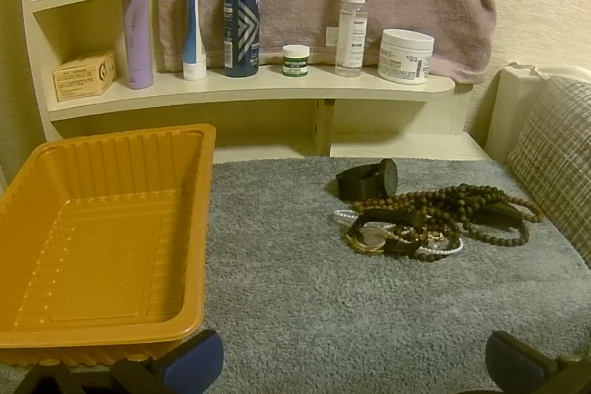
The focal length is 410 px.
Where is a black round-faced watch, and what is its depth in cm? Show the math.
Position in the image: (370, 181)
Endpoints: (337, 185), (396, 176)
Span in the image = √((396 − 337)² + (185 − 176)²) = 60 px
Actual span ≈ 6.4 cm
Distance from the camera = focal length × actual span ÷ span in the image = 410 × 6.4 ÷ 60 = 43.7 cm
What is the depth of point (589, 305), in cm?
33.7
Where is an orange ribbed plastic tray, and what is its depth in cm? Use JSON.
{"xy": [83, 267], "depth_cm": 30.7}
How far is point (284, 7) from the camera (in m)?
0.42
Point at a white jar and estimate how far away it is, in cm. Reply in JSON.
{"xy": [407, 51], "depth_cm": 42.7}
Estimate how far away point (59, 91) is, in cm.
35.5
